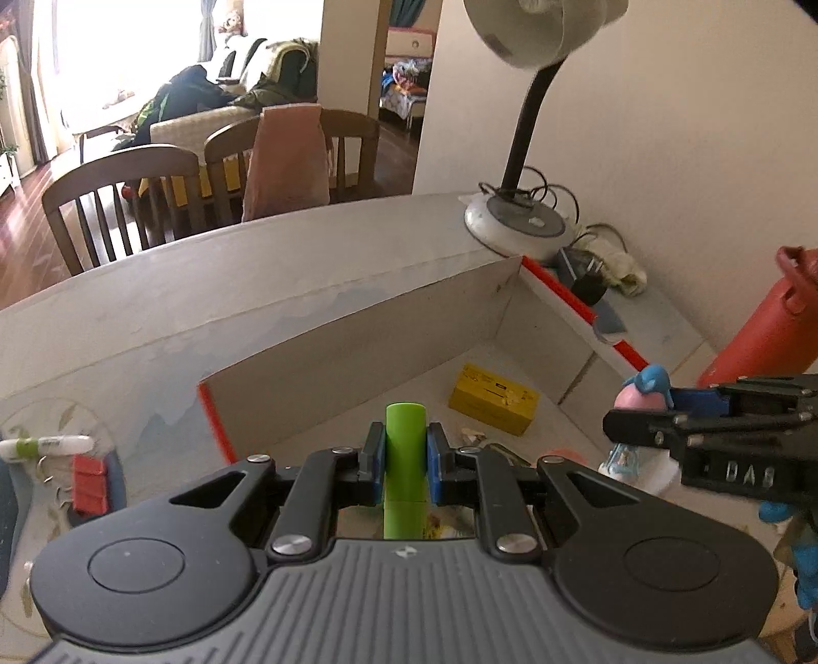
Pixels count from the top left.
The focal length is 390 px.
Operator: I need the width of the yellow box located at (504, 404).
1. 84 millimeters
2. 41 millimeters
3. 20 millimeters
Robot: 2
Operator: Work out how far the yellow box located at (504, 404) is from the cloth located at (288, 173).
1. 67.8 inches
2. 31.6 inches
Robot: 2
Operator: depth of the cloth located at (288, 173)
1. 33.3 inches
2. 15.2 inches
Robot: 1
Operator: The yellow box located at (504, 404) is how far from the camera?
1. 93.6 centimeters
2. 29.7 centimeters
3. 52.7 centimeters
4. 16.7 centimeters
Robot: 2
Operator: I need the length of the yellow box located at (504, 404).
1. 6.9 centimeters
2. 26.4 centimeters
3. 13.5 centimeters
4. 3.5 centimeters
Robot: 1
